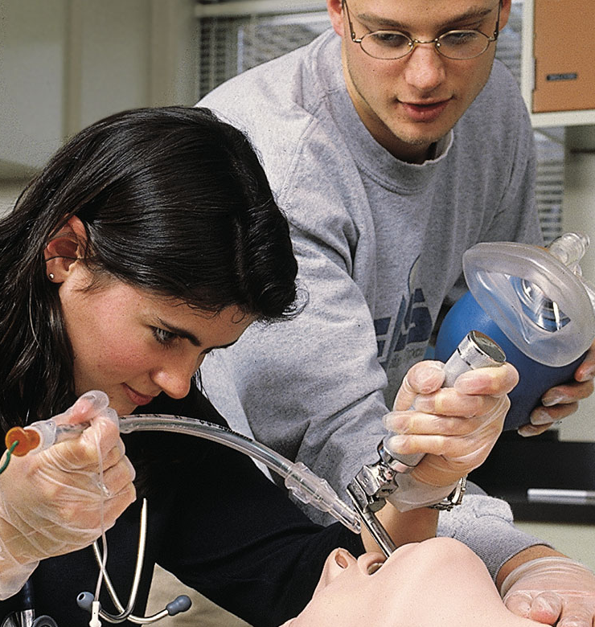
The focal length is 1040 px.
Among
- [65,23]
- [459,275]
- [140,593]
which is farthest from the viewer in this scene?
[65,23]

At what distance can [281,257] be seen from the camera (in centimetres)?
118

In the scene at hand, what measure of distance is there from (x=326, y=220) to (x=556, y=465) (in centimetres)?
145

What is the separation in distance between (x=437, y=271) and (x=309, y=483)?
737 millimetres

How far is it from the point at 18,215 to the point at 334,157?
50 cm

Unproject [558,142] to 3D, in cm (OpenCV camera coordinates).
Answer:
(69, -45, 275)

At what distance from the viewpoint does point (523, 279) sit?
1.07 m

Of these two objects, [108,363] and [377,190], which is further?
[377,190]

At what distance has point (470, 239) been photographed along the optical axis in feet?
5.87

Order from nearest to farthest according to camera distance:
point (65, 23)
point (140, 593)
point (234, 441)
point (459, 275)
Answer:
point (234, 441), point (140, 593), point (459, 275), point (65, 23)

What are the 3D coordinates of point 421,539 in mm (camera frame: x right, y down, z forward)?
(142, 258, 1190)

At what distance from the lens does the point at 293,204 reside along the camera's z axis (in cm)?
145

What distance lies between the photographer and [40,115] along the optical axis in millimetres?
2905

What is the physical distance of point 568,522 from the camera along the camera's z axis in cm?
223

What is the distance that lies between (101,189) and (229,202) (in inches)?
5.4

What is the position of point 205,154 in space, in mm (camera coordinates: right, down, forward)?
(-101, -175, 1145)

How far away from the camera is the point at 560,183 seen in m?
3.04

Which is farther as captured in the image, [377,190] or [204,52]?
[204,52]

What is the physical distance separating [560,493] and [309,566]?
129cm

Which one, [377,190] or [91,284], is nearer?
[91,284]

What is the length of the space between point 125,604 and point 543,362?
602 millimetres

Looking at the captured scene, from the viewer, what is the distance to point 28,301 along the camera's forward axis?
3.74 feet

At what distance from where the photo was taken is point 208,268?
1.11m
